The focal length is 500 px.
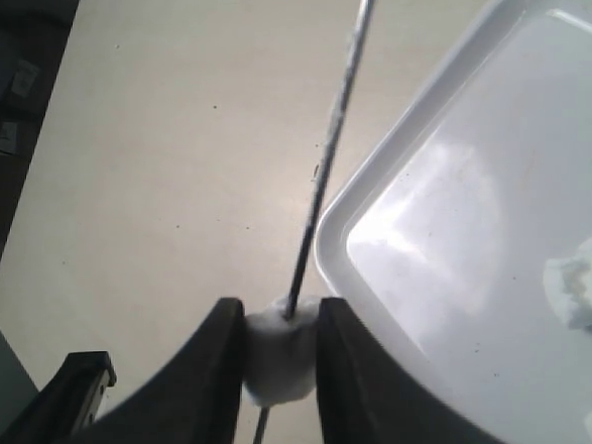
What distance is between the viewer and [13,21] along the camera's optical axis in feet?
4.988

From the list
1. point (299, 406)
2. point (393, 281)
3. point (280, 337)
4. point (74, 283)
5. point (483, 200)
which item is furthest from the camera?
point (74, 283)

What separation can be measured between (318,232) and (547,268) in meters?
0.123

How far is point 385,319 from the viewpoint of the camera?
261 mm

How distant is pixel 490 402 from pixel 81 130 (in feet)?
1.789

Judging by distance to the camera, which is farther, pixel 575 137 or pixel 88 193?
pixel 88 193

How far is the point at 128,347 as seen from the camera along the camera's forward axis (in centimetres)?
43.2

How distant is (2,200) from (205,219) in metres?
1.434

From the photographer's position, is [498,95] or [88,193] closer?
[498,95]

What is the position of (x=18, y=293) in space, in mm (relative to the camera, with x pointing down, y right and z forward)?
(90, -354, 636)

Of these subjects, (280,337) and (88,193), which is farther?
(88,193)

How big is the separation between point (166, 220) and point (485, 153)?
27.8 centimetres

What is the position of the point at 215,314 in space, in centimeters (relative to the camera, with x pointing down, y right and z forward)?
(1.9, -1.7, 10.4)

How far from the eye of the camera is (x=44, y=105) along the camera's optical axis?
159.5 cm

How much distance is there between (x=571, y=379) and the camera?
0.201 metres

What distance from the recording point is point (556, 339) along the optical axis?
20.6 centimetres

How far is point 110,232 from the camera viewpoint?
0.496 m

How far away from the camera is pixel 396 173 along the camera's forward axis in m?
0.272

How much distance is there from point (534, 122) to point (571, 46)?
0.036 meters

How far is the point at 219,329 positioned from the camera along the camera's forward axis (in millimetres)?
98

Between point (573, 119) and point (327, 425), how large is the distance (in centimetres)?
17.9

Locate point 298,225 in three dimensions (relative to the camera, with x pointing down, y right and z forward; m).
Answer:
(0.002, 0.001, 0.321)

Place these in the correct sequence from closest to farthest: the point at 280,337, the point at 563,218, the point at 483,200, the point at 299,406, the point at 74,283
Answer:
the point at 280,337 → the point at 563,218 → the point at 483,200 → the point at 299,406 → the point at 74,283
